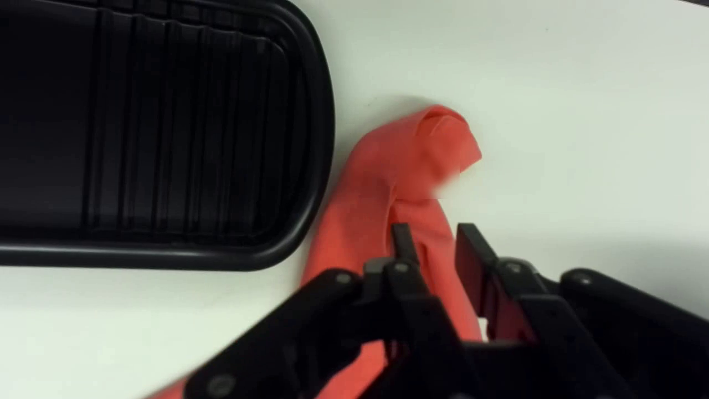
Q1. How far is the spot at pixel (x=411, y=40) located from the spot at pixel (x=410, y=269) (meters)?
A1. 0.196 meters

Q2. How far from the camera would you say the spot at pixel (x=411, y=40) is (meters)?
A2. 0.273 meters

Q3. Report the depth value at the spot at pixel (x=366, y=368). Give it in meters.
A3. 0.266 meters

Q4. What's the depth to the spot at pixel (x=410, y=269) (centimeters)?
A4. 12.7 centimeters

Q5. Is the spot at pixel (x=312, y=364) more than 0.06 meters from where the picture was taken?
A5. Yes

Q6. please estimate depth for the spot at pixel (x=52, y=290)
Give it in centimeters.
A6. 22.6 centimeters

